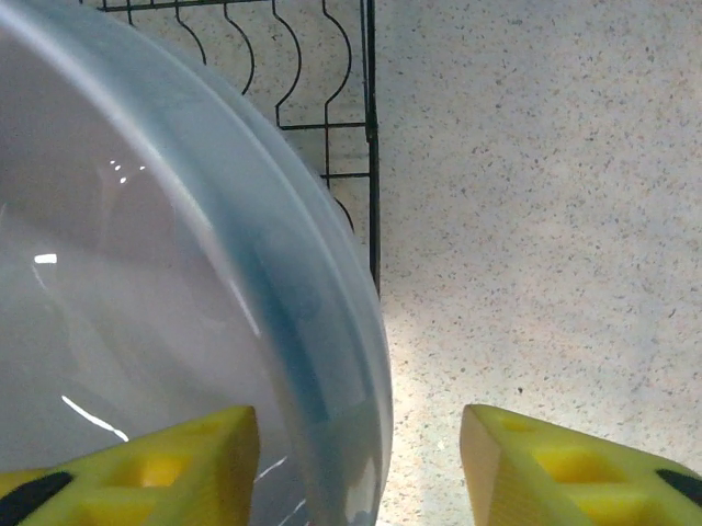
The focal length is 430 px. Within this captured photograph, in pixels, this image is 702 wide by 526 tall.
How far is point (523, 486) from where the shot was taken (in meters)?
0.061

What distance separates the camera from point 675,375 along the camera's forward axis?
342 millimetres

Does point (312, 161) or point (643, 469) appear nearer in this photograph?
point (643, 469)

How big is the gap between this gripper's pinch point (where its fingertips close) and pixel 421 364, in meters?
0.269

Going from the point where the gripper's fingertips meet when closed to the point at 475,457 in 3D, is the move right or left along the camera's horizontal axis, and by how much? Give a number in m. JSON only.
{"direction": "right", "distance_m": 0.023}

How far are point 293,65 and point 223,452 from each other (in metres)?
0.317

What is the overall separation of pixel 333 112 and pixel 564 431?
30.0 cm

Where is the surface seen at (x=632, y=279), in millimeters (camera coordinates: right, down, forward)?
(219, 10, 334)

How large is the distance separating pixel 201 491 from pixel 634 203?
365 millimetres

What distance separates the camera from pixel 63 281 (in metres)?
0.156

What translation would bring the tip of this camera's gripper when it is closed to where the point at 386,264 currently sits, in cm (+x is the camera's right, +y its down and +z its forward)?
(2.6, -3.7, 25.1)

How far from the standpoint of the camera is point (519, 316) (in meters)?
0.343

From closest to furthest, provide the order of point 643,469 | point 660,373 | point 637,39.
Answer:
point 643,469
point 637,39
point 660,373

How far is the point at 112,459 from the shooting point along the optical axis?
0.068 m

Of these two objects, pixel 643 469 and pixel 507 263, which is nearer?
pixel 643 469

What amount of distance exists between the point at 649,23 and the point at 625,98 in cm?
5.3

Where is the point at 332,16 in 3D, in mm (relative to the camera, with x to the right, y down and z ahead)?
(-15, -189, 321)

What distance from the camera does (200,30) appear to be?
32.8 cm

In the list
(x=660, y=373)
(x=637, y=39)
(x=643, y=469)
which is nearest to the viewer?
(x=643, y=469)

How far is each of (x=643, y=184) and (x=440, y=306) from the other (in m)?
0.179

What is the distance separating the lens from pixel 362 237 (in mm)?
342

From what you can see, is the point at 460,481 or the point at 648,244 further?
the point at 460,481

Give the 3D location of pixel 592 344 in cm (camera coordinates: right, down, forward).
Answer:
(19.3, 6.2, 34.2)

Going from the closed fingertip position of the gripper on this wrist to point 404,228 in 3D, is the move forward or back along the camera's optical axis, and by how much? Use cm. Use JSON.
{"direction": "forward", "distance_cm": 24.6}

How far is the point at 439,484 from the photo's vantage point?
366 mm

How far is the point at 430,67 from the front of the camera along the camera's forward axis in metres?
0.322

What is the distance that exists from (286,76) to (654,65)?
27.3 cm
